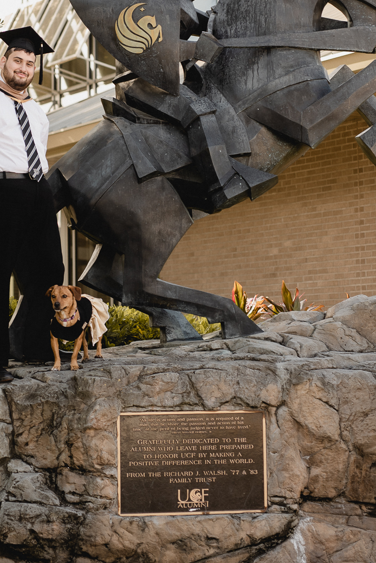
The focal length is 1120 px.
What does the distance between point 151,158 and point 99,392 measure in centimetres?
155

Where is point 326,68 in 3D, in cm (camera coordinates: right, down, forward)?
(156, -238, 1254)

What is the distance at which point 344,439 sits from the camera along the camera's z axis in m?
6.80

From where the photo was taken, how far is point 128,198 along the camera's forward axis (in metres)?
7.08

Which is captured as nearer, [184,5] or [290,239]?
[184,5]

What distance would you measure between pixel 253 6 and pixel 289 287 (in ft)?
27.1

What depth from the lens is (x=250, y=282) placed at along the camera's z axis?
1591cm

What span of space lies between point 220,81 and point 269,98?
0.40 metres

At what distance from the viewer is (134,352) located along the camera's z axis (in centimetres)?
730

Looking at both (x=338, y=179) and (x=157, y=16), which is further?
(x=338, y=179)

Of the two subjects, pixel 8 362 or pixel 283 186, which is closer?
pixel 8 362

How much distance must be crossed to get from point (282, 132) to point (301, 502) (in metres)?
2.35

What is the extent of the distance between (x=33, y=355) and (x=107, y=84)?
14.8 meters

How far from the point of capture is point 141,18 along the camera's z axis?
7.05 meters

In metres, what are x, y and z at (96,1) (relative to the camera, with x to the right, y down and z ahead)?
(-0.58, -1.79, 7.05)

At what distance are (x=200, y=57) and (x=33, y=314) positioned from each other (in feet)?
6.61

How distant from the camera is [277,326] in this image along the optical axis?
7616mm

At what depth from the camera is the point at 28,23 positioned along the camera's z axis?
23716 millimetres

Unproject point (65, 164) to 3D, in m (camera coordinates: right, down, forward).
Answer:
(-0.79, -0.75, 7.22)

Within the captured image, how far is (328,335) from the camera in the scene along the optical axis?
7.30 meters

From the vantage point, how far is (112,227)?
7.15 meters
